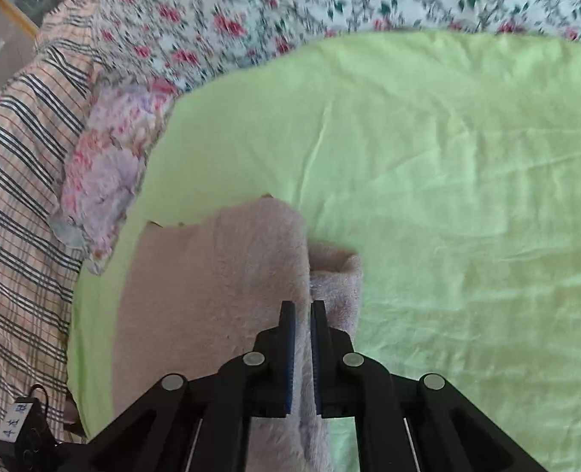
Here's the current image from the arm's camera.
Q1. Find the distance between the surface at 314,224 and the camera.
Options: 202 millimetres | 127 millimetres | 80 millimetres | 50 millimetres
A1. 202 millimetres

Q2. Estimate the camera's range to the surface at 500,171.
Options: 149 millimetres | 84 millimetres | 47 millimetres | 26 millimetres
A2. 149 millimetres

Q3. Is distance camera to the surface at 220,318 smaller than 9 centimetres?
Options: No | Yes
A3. No

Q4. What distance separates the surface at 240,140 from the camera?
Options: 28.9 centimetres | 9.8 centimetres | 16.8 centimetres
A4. 28.9 centimetres

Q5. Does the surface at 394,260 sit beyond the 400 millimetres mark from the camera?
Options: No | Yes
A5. No

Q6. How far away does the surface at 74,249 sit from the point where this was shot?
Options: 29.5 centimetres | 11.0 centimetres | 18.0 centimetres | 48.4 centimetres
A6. 48.4 centimetres

